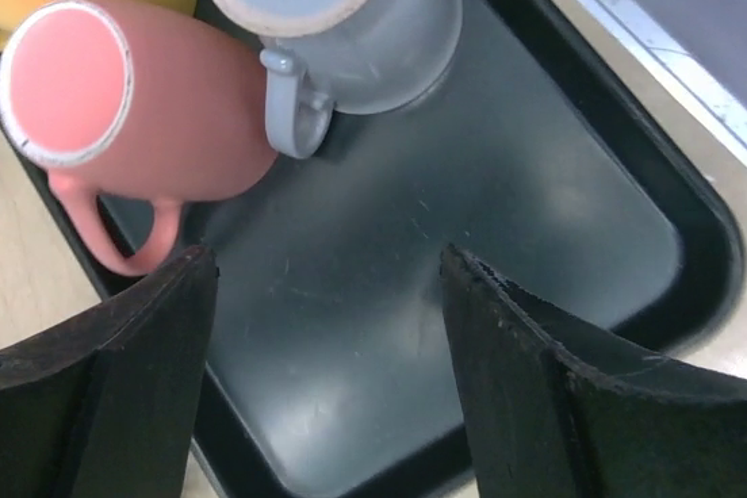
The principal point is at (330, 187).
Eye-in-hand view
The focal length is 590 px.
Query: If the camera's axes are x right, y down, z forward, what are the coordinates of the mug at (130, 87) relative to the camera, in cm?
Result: (-6.5, -3.2, 19.1)
